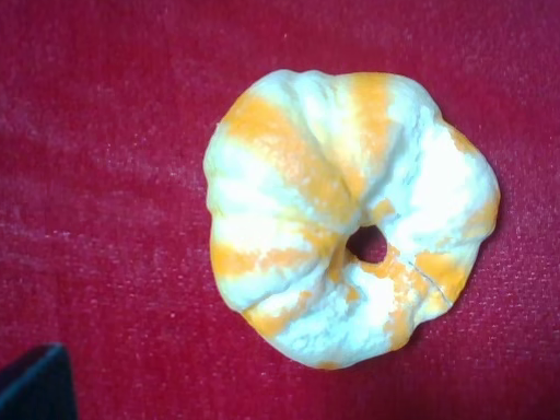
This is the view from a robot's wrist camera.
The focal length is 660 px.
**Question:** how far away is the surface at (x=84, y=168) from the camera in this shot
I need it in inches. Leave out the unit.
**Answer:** 10.6

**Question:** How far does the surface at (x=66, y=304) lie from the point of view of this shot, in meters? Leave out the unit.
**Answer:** 0.269

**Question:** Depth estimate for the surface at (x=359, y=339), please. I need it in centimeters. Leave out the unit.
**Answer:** 23.7

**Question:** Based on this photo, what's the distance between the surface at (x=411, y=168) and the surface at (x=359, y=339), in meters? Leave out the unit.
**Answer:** 0.064

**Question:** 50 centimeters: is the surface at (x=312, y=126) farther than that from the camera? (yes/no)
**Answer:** No.

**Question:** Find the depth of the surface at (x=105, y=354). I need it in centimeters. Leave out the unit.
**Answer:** 26.6

